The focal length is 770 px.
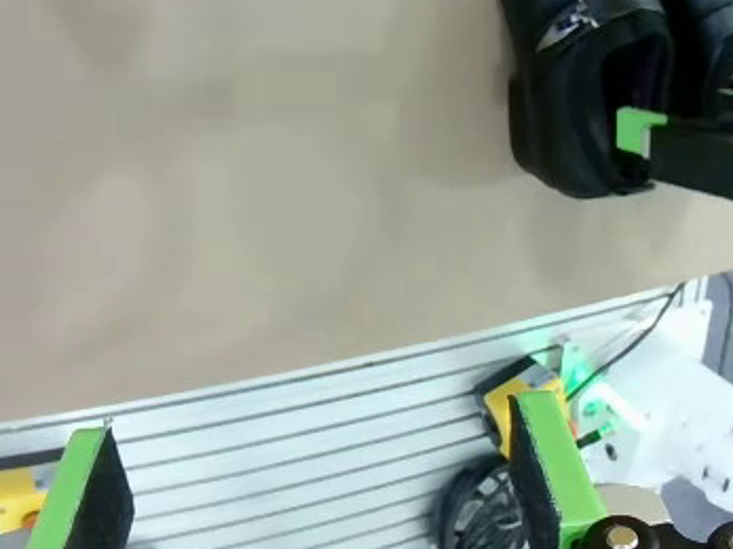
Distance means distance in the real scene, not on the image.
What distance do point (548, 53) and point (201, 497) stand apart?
0.507m

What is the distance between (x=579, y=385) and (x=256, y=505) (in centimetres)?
37.9

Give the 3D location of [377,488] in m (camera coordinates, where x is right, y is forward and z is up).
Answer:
(0.013, 0.792, -0.227)

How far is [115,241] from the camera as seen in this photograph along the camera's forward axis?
1.438 feet

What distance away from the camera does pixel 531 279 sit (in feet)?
1.933

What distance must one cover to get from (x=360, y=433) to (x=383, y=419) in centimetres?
2.7

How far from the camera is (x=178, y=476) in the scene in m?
0.683

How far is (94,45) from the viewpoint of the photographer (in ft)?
1.279

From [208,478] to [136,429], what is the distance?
0.092 m

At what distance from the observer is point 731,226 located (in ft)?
2.231

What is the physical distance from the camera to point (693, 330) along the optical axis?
899 mm

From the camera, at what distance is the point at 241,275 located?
0.482m

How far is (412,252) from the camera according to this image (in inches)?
20.89

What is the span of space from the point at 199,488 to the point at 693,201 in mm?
525

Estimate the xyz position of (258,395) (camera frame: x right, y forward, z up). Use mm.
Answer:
(-97, 687, -111)

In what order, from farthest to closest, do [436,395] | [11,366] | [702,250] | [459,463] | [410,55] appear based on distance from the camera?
[459,463]
[436,395]
[702,250]
[410,55]
[11,366]

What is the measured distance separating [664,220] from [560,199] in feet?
0.418

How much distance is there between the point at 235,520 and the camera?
731mm

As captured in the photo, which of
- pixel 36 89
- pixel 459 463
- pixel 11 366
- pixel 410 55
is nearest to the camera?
pixel 36 89

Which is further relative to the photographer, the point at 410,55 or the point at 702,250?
the point at 702,250

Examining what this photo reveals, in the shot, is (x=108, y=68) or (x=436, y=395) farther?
(x=436, y=395)

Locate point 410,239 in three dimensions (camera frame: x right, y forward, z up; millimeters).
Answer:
(31, 526, 24)

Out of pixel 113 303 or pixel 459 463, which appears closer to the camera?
pixel 113 303
